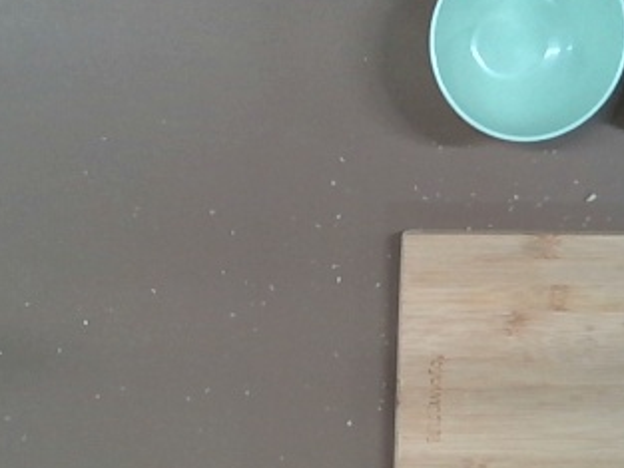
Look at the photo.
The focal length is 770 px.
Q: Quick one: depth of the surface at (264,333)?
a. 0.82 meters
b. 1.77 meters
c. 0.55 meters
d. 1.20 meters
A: c
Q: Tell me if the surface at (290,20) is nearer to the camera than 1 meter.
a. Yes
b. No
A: a
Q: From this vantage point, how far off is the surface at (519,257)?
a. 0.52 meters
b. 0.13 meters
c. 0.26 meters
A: a
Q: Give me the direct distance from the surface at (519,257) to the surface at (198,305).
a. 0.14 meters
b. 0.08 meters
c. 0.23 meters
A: c
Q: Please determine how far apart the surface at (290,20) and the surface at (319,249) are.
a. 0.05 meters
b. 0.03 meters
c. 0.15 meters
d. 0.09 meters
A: c
